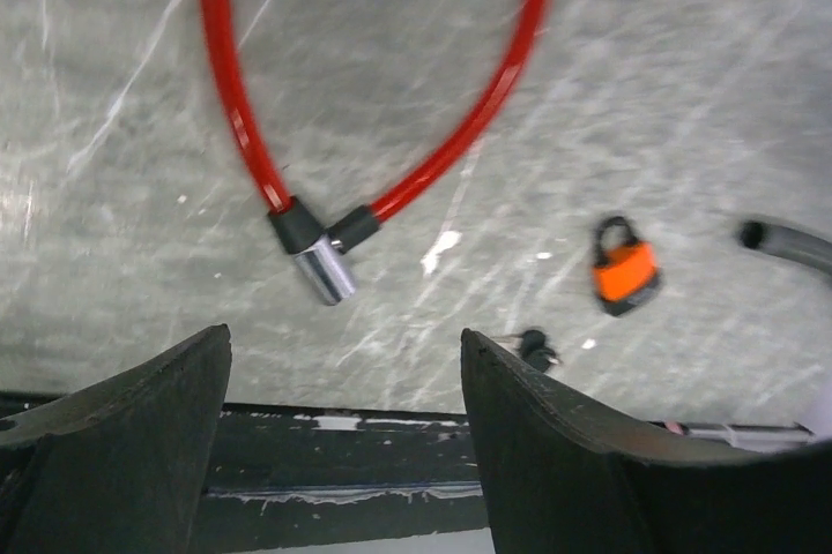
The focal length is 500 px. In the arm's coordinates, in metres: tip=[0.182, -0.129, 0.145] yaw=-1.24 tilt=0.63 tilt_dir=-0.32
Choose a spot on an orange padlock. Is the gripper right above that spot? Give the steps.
Orange padlock: at (625, 268)
Where the gripper would land: (252, 224)
Offset right in the picture ≈ 0.251 m
Offset up in the picture ≈ -0.051 m
Picture right, in the arm's axes = (cos(yaw), sin(yaw)) = (cos(-1.24), sin(-1.24)) = (0.325, -0.946)
Picture up, in the arm's axes = (-sin(yaw), cos(yaw)) = (0.946, 0.325)
Move = offset right × picture right + offset up × picture up = 0.251 × (0.325, -0.946) + (-0.051) × (0.946, 0.325) = (0.033, -0.254) m
New position = tip + move = (0.182, -0.129) + (0.033, -0.254) = (0.215, -0.383) m
Distance to move = √(0.033² + (-0.254)²) = 0.256 m
Lined up (within 0.02 m)? 0.256 ≥ 0.02, so no
